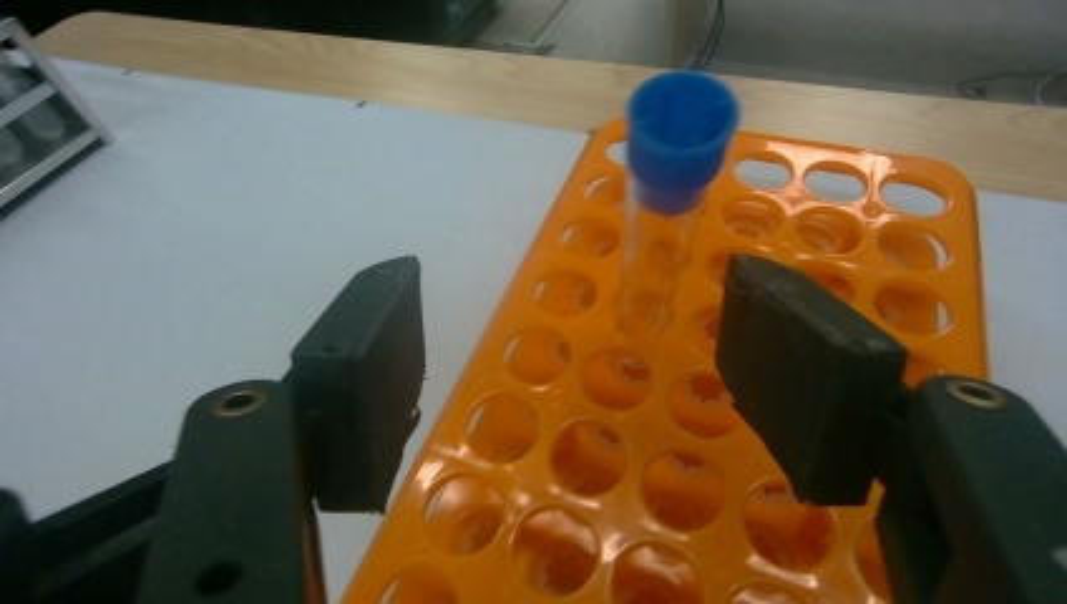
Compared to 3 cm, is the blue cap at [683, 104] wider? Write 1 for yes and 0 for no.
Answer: 0
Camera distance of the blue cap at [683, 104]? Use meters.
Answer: Around 0.08 m
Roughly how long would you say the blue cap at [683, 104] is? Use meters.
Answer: Around 0.02 m
